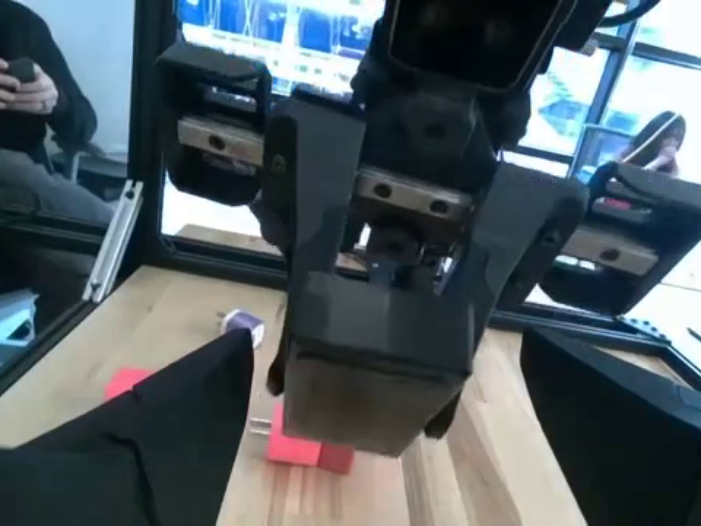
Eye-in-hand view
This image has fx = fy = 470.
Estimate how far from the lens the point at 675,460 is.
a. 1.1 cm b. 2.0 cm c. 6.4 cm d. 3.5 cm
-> c.
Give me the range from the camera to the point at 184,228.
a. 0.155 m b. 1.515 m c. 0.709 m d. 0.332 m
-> c.
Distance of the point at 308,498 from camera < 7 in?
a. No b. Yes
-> a.
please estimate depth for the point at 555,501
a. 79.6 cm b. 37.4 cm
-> b.
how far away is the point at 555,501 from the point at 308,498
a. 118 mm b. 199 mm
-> b.
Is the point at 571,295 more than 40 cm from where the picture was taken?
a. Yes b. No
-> b.
